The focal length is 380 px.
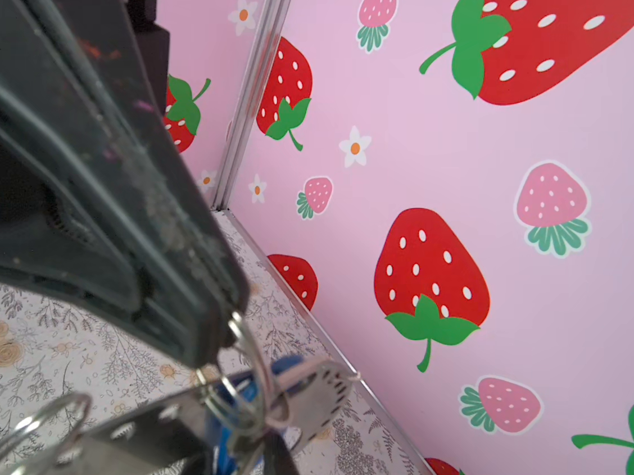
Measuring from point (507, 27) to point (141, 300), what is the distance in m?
0.568

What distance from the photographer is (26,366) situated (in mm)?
416

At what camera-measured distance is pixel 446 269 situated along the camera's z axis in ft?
1.900

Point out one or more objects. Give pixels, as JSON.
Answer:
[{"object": "blue-tagged key", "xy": [234, 411]}, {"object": "grey perforated band", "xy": [66, 458]}]

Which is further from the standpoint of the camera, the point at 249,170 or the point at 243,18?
the point at 249,170

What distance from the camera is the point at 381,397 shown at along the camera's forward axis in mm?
664

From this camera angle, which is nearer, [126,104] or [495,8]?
[126,104]

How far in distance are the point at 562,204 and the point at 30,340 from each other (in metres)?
0.673

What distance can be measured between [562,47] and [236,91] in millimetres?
546

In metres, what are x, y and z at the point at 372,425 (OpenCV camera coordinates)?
(0.078, 0.269, 0.599)

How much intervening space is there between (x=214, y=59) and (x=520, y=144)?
533 mm

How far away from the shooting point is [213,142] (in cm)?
82.8

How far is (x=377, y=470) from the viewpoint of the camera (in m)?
0.546

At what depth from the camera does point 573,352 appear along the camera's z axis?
49.1cm

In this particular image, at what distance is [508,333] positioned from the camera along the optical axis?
20.97 inches

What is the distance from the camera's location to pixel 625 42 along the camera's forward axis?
444 mm

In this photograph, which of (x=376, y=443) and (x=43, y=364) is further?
(x=376, y=443)

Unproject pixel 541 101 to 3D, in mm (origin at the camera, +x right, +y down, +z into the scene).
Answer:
(244, -143, 493)
